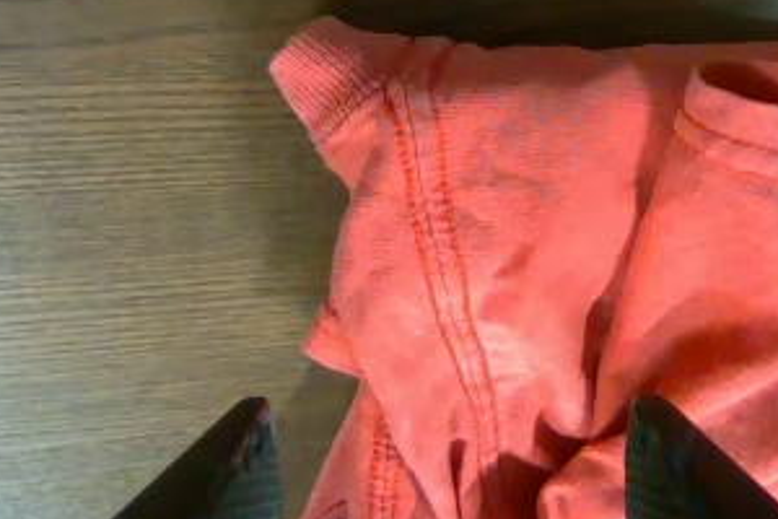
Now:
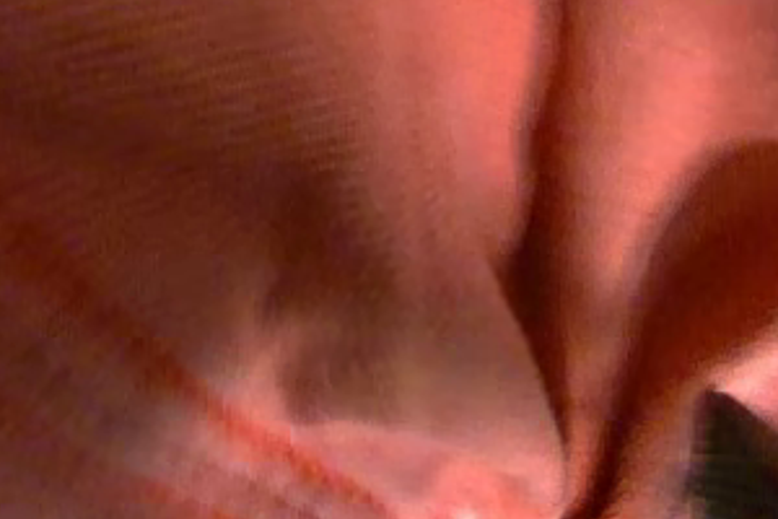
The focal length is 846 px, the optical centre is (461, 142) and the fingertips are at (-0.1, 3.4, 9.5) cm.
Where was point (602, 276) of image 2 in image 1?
[636, 329]
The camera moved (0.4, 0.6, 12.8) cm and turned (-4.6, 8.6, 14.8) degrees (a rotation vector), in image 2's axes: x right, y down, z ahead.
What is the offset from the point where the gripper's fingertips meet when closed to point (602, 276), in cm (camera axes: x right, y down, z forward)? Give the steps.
In image 1: (636, 329)
Lens distortion: small
Corrected for the turn = (636, 329) rotated by (4.6, -8.6, -14.8) degrees = (538, 223)
Parallax in x = 538 - 602 = -64 px
Pixels from centre = 538 - 461 = 77 px
Depth = (focal length * move right - pixels from centre * move ahead) / parallax = (846 * 0.4 - 77 * 12.8) / (-64) = (338.4 - 985.6) / (-64) = -647.2 / (-64) = 10.1 cm
Right of the camera = (x - centre x) * depth / focal length = (602 - 461) * 10.1 / 846 = 1.7 cm
Down from the camera = (y - centre y) * depth / focal length = (276 - 142) * 10.1 / 846 = 1.6 cm
From the fingertips = (right, down, depth) - fingertips = (1.7, 1.6, 10.1) - (-0.1, 3.4, 9.5) = (1.8, -1.8, 0.6) cm
Would the fingertips close on that exact spot? maybe
